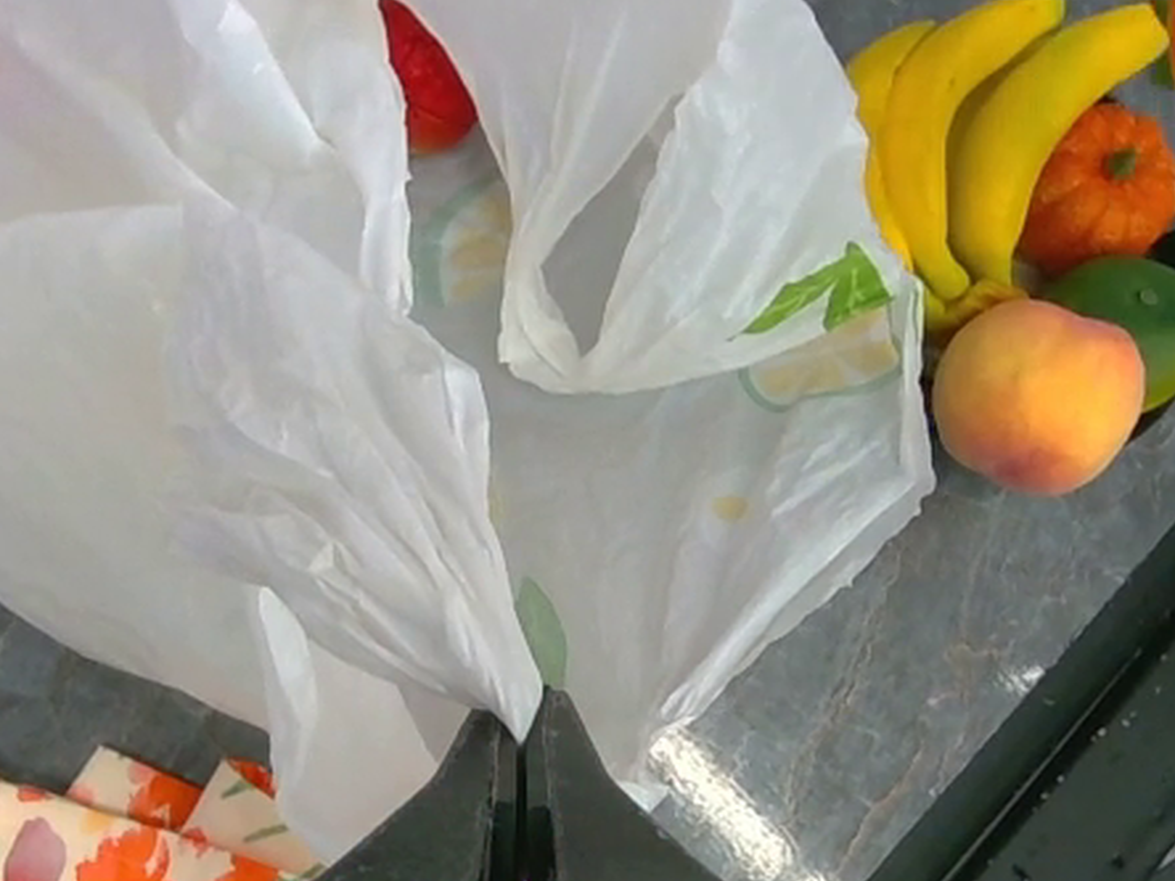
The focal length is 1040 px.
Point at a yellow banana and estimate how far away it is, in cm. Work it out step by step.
Pixel: (1006, 144)
Endpoints: (954, 249), (1112, 12)
Size in the image = sqrt((1112 - 954)^2 + (249 - 12)^2) = 285 px
Actual size ≈ 12.8 cm
Distance = focal length * actual size / size in the image = 1040 * 12.8 / 285 = 46.7 cm
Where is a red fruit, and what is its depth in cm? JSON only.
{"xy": [435, 93], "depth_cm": 40.4}
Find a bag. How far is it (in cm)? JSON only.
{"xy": [348, 456], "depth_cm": 15.5}
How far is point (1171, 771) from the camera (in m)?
0.485
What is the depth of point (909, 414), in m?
0.321
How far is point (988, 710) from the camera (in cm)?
47.4
